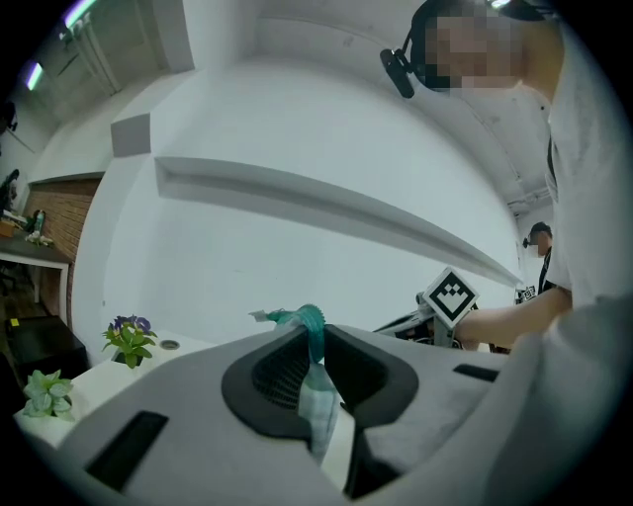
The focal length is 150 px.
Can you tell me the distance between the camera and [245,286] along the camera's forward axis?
0.618 metres

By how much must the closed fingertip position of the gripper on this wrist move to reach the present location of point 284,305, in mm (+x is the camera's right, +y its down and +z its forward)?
(-149, 187, 532)

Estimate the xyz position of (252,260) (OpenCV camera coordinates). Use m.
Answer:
(-0.284, 0.036, 0.643)

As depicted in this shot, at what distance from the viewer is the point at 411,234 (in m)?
0.887

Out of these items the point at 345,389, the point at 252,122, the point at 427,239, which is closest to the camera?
the point at 345,389

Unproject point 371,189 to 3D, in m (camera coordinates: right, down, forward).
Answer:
(0.271, -0.309, 0.671)

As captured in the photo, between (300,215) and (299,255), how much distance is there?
199mm

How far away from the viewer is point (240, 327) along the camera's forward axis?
0.582 metres

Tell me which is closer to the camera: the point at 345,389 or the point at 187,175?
the point at 345,389

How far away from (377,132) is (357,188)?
0.549m

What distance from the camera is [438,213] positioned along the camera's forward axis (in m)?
0.786

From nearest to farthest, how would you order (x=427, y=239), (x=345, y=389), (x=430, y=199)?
(x=345, y=389), (x=430, y=199), (x=427, y=239)

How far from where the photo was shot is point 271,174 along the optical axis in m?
0.605

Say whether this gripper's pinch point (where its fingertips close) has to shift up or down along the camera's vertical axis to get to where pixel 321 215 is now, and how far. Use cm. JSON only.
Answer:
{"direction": "up", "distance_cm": 24.2}

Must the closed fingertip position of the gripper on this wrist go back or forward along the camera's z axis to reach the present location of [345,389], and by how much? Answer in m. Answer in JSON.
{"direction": "back", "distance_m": 0.034}

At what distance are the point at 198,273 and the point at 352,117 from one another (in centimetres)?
126.7

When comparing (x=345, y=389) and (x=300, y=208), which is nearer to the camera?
(x=345, y=389)

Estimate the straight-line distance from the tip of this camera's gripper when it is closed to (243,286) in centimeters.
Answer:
60.9

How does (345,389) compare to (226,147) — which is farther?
(226,147)

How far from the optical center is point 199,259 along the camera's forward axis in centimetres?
58.4

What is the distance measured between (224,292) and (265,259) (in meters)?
0.239

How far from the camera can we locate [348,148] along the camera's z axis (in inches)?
27.17

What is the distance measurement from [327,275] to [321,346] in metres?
0.616

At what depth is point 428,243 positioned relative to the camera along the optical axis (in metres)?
0.919

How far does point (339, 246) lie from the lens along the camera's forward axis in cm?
74.9

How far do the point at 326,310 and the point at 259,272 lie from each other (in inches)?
14.17

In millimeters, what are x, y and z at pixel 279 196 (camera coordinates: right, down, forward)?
(-184, -287, 719)
